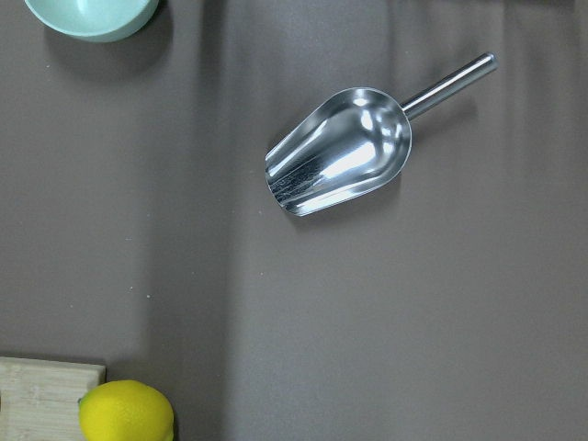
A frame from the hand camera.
measured depth of the spot at 336,155 = 41.3 cm
sensor-to-spot at 51,179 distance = 44.1 cm
distance from camera to the spot at 233,327 = 43.5 cm
sensor-to-spot at 309,82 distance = 44.3 cm
est. distance the spot at 233,327 to the spot at 309,82 = 26.5 cm
